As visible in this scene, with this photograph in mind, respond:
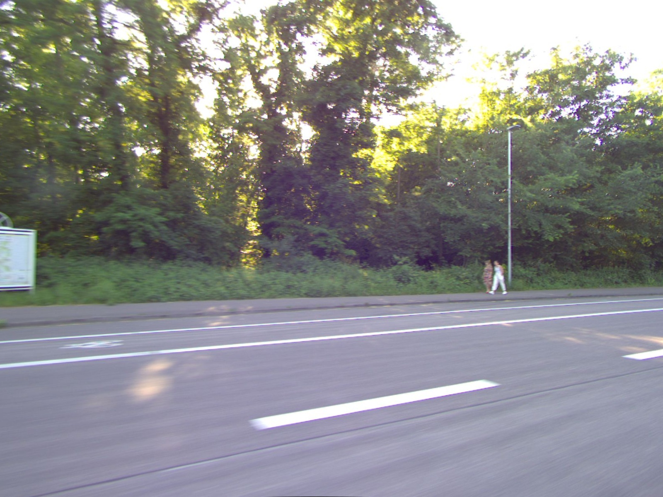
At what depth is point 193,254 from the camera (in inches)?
797

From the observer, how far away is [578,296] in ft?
59.5

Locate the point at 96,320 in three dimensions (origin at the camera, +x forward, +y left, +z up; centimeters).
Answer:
(1082, 637, -186)

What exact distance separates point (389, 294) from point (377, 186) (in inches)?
244

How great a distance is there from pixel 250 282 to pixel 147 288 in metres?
3.93

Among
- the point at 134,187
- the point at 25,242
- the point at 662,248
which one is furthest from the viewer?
the point at 662,248

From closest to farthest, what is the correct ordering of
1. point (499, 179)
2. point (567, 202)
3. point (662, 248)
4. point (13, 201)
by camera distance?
point (13, 201), point (567, 202), point (499, 179), point (662, 248)

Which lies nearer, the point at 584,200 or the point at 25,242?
the point at 25,242

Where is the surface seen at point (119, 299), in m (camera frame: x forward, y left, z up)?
(14.11, 7.48, -1.71)

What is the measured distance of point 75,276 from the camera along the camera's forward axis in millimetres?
14996

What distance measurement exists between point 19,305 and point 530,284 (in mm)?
23375

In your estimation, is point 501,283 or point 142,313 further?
point 501,283

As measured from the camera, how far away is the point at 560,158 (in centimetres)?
2373

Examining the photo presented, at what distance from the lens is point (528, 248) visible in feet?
86.6

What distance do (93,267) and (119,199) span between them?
2983 millimetres

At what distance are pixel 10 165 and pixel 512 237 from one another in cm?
2681

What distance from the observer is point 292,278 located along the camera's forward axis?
58.1 feet

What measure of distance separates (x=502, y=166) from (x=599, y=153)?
413 inches

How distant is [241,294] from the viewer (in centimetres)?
1600

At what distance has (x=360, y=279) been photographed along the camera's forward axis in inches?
717

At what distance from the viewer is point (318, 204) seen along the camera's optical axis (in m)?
25.0

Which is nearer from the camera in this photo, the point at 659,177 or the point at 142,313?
the point at 142,313

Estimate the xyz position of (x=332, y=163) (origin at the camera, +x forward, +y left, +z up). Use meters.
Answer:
(24.65, -0.01, 4.89)
